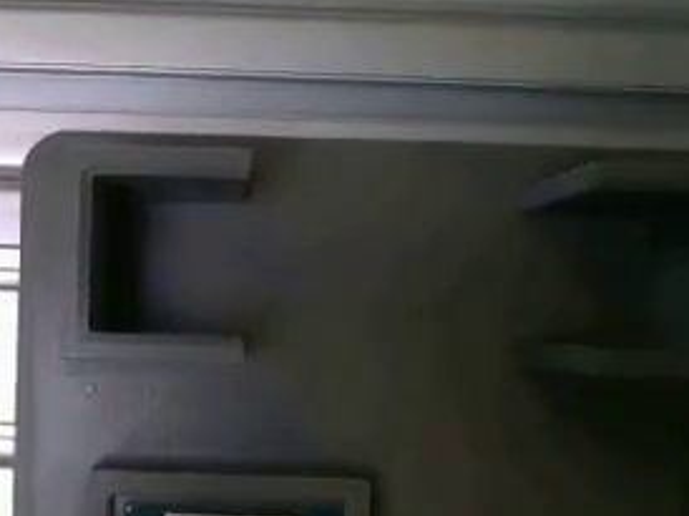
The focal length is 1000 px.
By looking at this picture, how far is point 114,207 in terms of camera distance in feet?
0.650

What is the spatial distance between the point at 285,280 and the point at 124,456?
51 millimetres

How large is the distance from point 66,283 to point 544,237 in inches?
4.12

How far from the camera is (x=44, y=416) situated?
0.205 metres

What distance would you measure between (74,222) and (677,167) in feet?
0.354

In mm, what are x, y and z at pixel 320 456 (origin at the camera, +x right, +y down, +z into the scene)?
(-5, 43, 213)

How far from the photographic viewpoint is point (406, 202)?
0.220 meters

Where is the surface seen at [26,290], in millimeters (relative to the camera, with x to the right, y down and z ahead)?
(-68, 7, 207)

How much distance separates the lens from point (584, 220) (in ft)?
0.737

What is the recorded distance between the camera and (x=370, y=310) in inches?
8.55

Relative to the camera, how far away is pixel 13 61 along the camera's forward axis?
21.7cm

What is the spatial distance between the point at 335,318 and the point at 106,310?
51 mm

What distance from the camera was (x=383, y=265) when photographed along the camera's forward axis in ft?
0.716

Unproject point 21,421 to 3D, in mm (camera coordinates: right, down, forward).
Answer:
(-69, 35, 205)

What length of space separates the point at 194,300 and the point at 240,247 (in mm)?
15

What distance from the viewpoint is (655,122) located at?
0.775 ft

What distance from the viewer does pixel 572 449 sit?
222 mm

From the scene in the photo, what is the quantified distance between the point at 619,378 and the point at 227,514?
9.0cm
